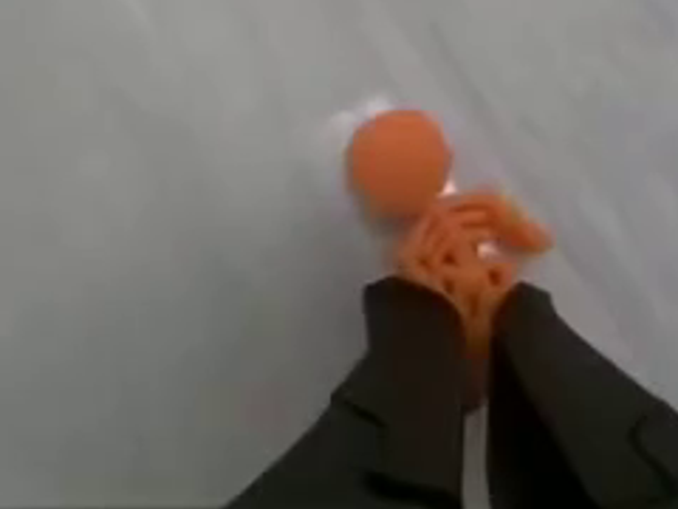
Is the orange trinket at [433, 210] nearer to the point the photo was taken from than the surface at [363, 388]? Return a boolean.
False

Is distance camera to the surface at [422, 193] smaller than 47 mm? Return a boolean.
False

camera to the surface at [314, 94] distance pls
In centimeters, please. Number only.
10.4

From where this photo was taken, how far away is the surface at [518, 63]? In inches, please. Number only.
4.1

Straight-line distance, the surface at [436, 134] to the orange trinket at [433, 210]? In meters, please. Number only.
0.009

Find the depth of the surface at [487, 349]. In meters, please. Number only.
0.093

